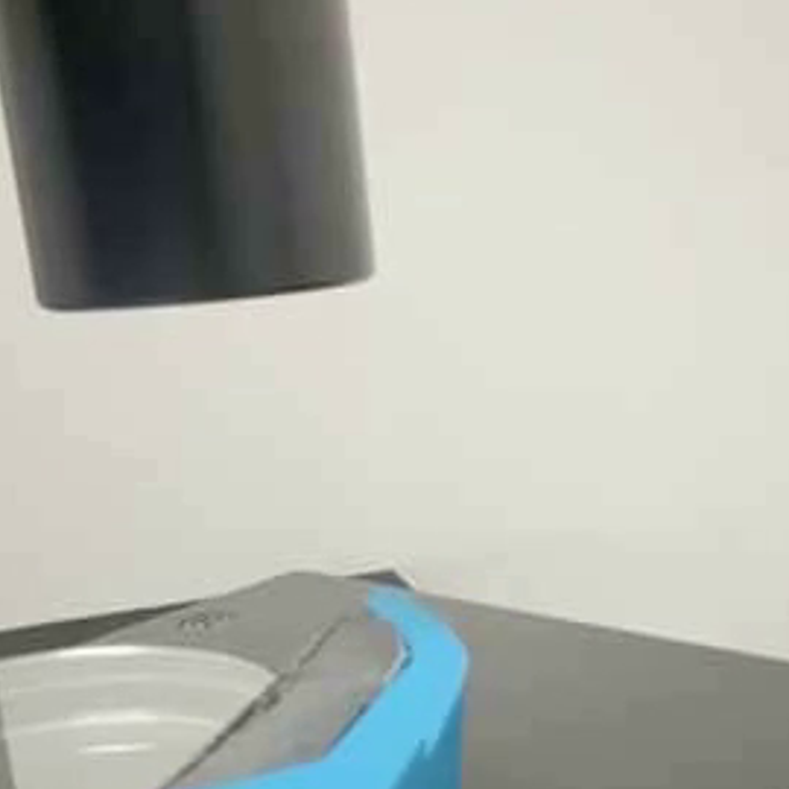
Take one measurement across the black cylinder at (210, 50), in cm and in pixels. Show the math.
Actual span: about 3.9 cm
Edge pixels: (2, 73), (345, 36)
Apparent span = sqrt((345 - 2)^2 + (73 - 36)^2) = 345 px
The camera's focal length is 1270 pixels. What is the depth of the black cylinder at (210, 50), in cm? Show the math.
Depth = focal length * actual span / apparent span = 1270 * 3.9 / 345 = 14.4 cm
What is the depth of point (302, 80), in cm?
14.6
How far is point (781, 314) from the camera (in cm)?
33.4
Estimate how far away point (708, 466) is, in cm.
37.1
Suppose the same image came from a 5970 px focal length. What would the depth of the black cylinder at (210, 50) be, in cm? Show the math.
Depth = focal length * actual span / apparent span = 5970 * 3.9 / 345 = 67.5 cm
